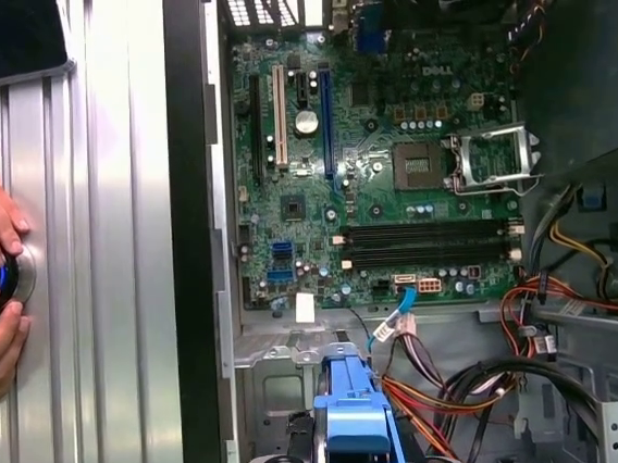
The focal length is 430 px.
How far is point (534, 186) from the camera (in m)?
0.380
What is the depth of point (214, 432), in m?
0.213
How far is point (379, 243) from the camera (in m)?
0.368
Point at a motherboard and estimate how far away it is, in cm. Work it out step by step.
Location: (350, 216)
Edges: (371, 50), (382, 302)
Apparent span = sqrt((382 - 371)**2 + (302 - 50)**2) = 252 px
True span ~ 22.3 cm
Depth = focal length * true span / apparent span = 430 * 22.3 / 252 = 38.1 cm
